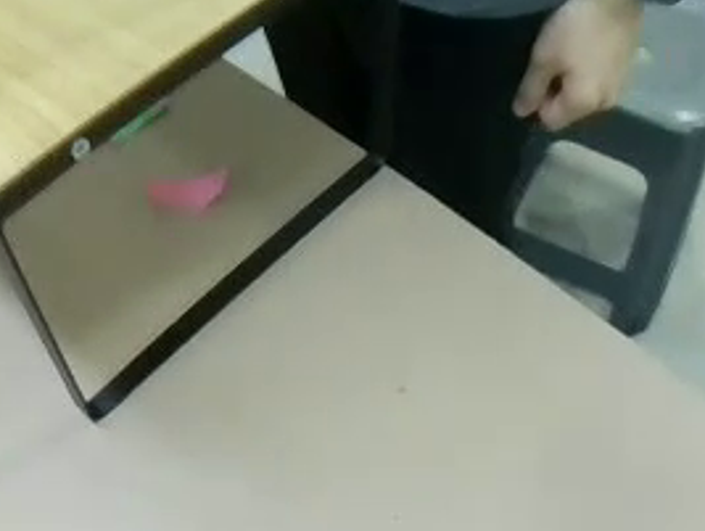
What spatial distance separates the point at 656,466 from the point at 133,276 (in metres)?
0.267

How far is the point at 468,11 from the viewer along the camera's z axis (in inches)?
24.51

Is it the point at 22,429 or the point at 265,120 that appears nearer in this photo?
the point at 22,429

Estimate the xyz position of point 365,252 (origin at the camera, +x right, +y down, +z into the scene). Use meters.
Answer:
(0.007, -0.007, 0.476)

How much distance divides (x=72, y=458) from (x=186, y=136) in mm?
196

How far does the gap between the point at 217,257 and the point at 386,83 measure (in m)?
0.120

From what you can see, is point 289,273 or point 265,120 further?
point 265,120

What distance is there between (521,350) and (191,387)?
156 millimetres

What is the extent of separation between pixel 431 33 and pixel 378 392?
1.108 feet

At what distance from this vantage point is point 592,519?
39.8 cm

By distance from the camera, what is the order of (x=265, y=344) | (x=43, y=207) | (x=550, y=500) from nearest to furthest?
1. (x=550, y=500)
2. (x=265, y=344)
3. (x=43, y=207)

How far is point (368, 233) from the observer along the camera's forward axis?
0.483 m

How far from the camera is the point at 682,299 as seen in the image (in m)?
1.398

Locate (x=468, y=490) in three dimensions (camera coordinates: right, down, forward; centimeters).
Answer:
(5.1, 9.7, 40.5)

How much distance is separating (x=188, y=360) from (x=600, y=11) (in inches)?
14.63

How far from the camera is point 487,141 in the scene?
0.803 metres

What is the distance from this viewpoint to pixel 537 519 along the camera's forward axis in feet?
1.307

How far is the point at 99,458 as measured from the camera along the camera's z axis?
408 millimetres

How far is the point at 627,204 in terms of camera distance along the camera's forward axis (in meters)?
1.524

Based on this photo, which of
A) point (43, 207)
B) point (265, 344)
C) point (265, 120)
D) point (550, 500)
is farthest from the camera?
point (265, 120)

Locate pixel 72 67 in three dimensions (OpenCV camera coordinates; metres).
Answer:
(-0.097, -0.071, 0.320)

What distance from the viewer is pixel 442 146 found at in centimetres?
80.0

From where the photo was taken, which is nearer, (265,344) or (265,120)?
(265,344)
